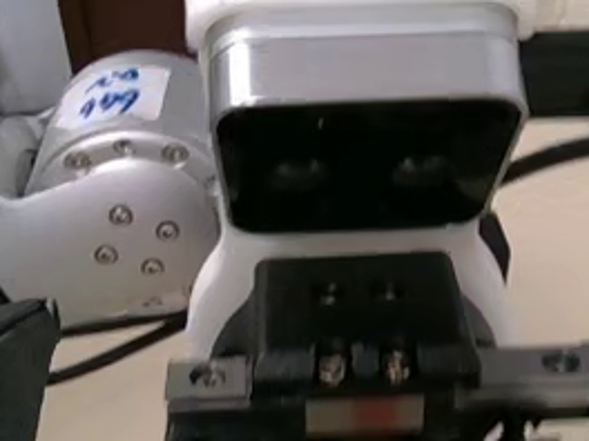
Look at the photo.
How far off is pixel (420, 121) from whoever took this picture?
Pixel (420, 121) sits about 118 mm away.
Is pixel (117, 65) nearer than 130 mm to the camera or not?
No.
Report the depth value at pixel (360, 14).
Its depth is about 115 mm.
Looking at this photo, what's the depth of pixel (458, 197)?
141 mm from the camera.
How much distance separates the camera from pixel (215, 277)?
Close to 170 mm.
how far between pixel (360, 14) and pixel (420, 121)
16 mm or so.
